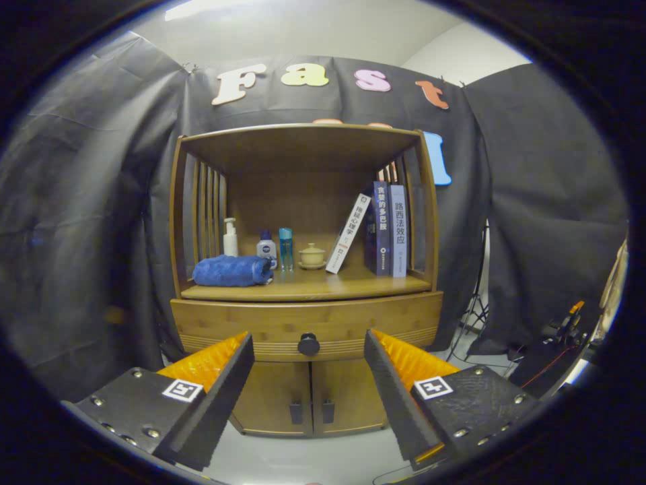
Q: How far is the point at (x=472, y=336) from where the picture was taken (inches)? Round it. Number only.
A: 44
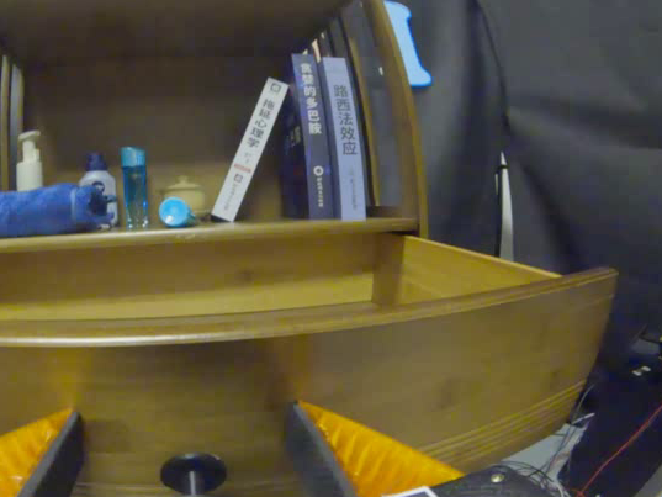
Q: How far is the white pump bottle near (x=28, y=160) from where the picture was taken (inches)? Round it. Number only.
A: 19
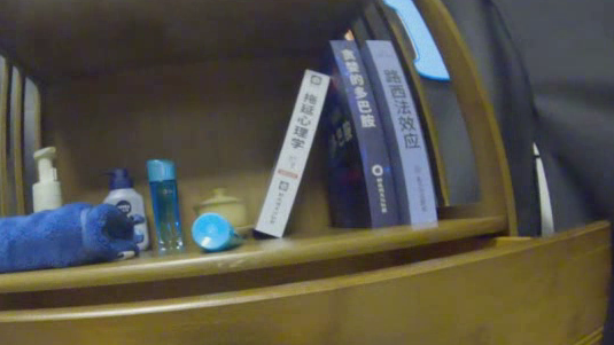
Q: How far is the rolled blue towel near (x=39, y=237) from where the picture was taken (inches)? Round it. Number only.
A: 10
